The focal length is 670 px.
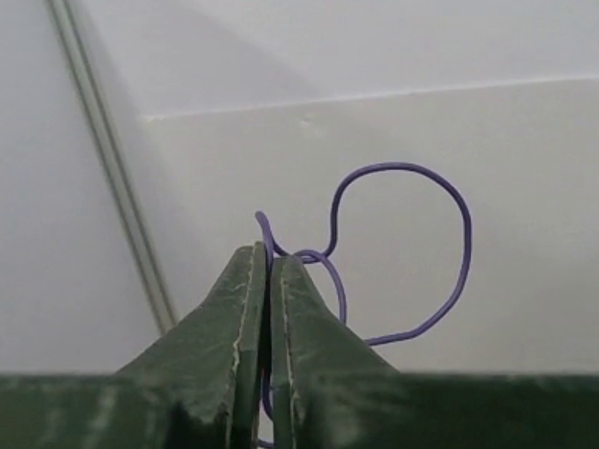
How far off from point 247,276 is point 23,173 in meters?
0.872

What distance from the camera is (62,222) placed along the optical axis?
956 mm

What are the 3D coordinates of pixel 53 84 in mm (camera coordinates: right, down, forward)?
(-360, -205, 954)

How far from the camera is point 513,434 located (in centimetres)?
3.4

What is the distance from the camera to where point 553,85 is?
62.1 centimetres

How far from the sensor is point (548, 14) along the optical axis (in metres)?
0.598

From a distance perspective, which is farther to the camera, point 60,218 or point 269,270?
point 60,218

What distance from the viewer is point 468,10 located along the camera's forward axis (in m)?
0.637

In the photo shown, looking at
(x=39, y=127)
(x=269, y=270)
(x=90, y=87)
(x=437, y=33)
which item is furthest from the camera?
(x=90, y=87)

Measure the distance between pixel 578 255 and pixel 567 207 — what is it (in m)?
0.052

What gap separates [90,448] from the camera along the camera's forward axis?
0.033 metres

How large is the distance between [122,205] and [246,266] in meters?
0.944

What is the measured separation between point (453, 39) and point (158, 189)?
526 millimetres

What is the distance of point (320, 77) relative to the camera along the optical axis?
2.514 ft

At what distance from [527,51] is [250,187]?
1.338 feet

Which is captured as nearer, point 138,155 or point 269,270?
point 269,270

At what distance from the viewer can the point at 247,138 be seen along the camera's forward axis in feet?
2.838

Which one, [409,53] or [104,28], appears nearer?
[409,53]

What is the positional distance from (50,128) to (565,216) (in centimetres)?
69.3

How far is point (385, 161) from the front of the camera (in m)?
0.760

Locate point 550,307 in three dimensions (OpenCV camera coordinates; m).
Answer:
(0.265, 0.087, 0.718)

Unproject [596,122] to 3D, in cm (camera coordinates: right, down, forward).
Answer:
(27.2, -9.4, 61.3)

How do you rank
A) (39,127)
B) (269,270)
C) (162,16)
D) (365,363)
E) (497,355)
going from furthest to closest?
(39,127), (162,16), (497,355), (269,270), (365,363)
